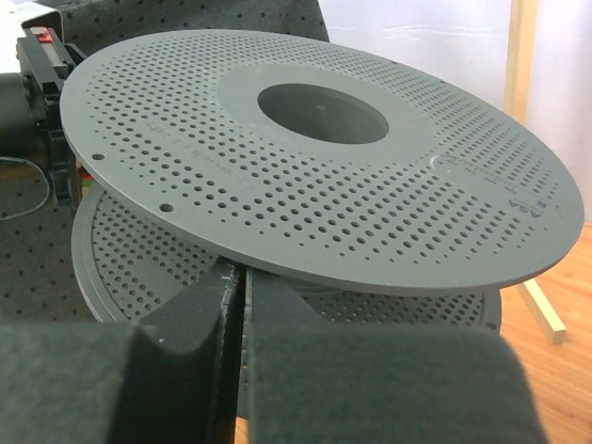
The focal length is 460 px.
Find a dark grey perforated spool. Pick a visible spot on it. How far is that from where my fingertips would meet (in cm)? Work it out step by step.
Where the fingertips would meet: at (247, 250), depth ~ 14.9 cm
Dark grey perforated spool: at (412, 203), depth ~ 14.1 cm
Ahead = object depth - fingertip depth = 14.1 - 14.9 = -0.8 cm
Right of the fingertips ~ 5.1 cm
Down from the fingertips ~ -1.6 cm
Straight-line distance = sqrt(ahead**2 + right**2 + down**2) = sqrt((-0.8)**2 + 5.1**2 + (-1.6)**2) = 5.4 cm
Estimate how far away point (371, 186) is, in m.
0.144
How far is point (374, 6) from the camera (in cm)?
62.1
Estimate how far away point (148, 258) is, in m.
0.167
